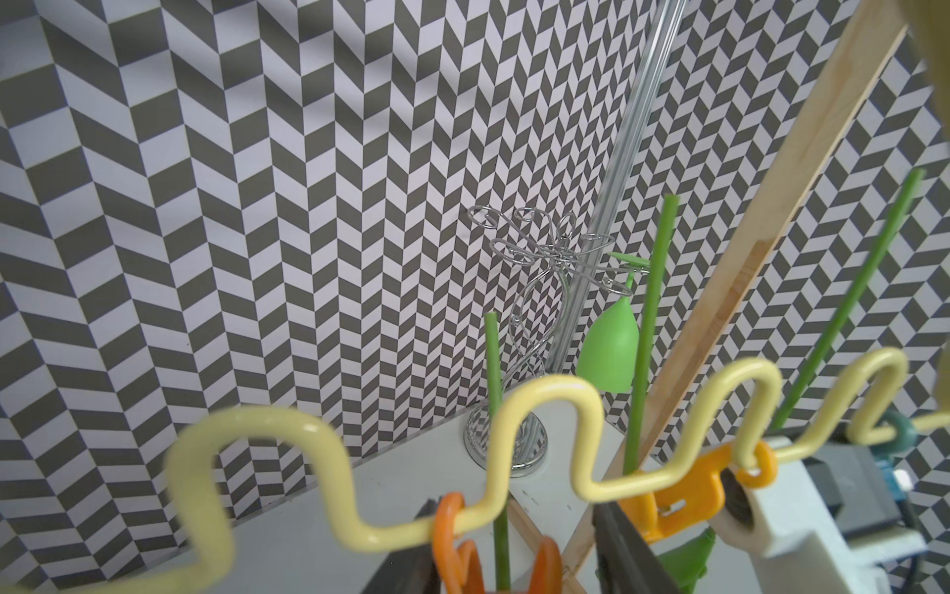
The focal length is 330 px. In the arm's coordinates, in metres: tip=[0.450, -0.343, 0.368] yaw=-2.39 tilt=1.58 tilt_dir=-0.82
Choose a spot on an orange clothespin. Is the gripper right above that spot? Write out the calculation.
Orange clothespin: pixel (456, 558)
Where the gripper would land: (502, 510)
Error right in the picture ≈ -0.013 m
Error up in the picture ≈ -0.020 m
Picture right, in the arm's axes = (cos(yaw), sin(yaw)) = (cos(-2.39), sin(-2.39)) = (-0.731, -0.683)
Picture up, in the arm's axes = (-sin(yaw), cos(yaw)) = (0.683, -0.731)
Move = error right × picture right + error up × picture up = -0.013 × (-0.731, -0.683) + (-0.020) × (0.683, -0.731) = (-0.004, 0.023) m
Target = tip + move = (0.450, -0.343) + (-0.004, 0.023) = (0.446, -0.320) m
Distance to move = √((-0.004)² + 0.023²) = 0.023 m
Lined up (within 0.02 m)? 0.023 ≥ 0.02, so no
